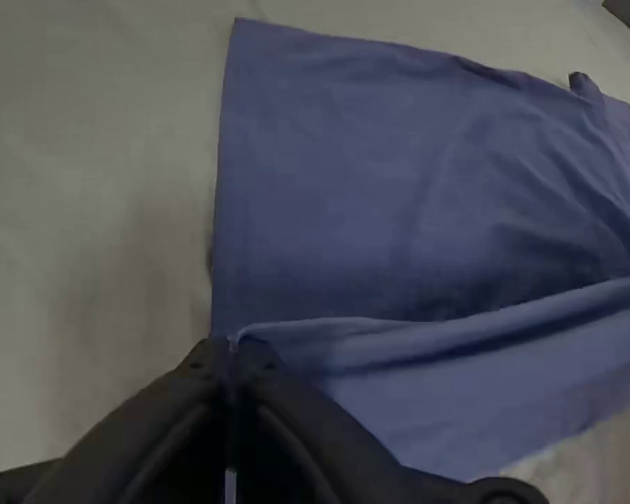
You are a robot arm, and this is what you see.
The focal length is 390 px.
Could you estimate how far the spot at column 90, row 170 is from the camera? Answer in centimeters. About 21.6 centimeters
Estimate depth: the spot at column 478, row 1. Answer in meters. About 0.525 meters
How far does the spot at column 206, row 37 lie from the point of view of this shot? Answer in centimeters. About 29.9 centimeters
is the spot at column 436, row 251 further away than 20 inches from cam No
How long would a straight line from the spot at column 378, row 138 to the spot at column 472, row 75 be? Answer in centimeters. About 15.9 centimeters
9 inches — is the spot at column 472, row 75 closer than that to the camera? No
